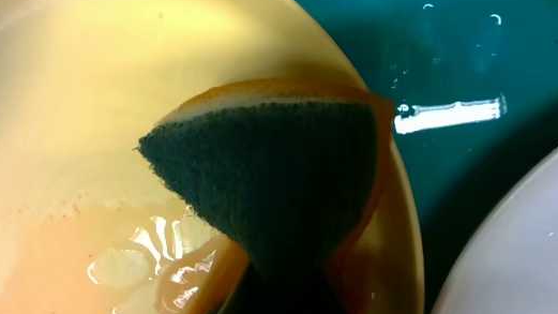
[INFO] viewer distance to the sponge at [276, 168]: 76 mm
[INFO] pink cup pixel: not visible
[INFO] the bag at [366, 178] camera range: not in this picture
